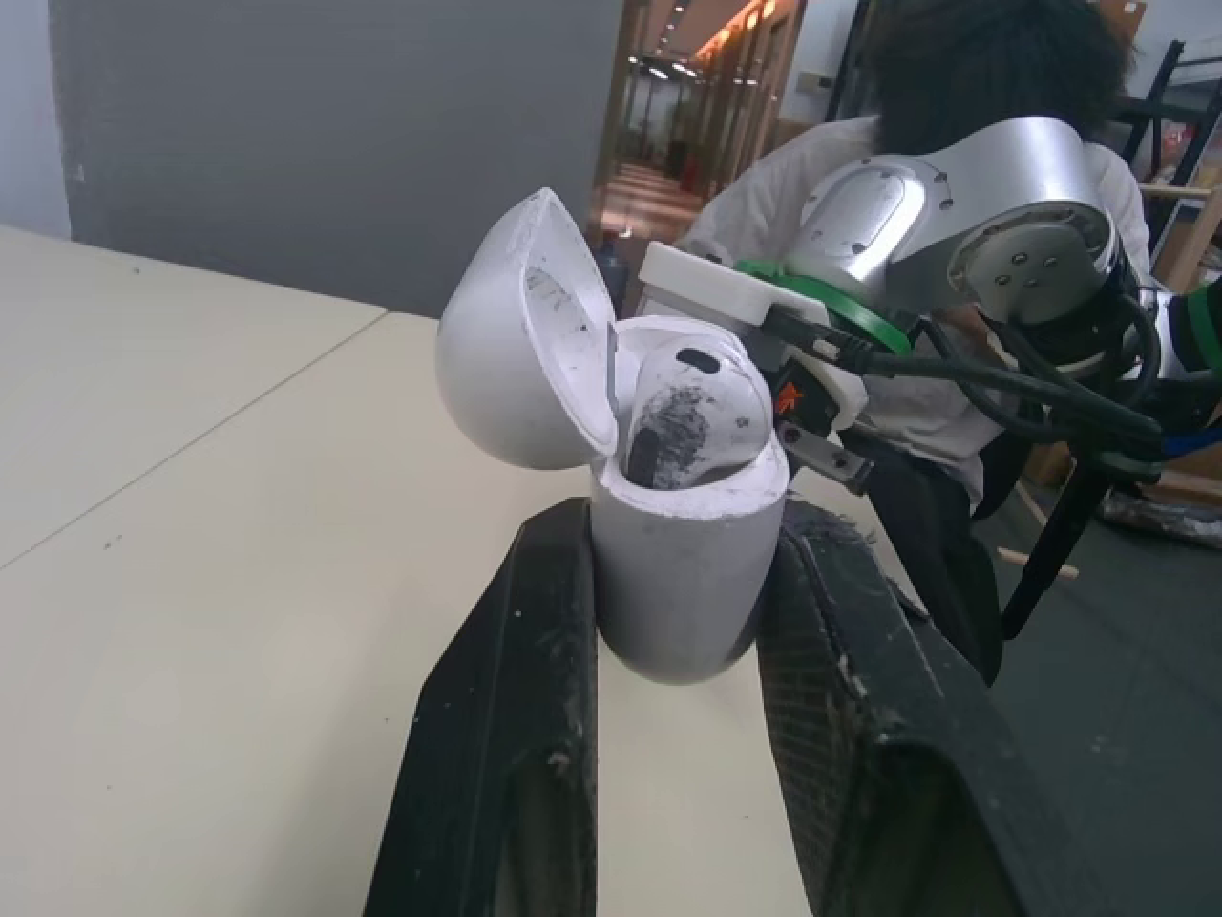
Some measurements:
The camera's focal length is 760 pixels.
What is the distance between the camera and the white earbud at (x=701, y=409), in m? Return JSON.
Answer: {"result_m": 0.072}
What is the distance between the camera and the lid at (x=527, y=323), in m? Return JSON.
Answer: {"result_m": 0.066}
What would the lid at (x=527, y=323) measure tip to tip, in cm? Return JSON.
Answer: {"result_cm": 2.8}
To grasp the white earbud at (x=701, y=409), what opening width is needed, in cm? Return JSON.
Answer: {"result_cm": 1.3}
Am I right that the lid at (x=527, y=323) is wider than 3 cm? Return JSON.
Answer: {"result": false}
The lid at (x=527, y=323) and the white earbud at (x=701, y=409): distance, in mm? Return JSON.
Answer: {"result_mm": 18}
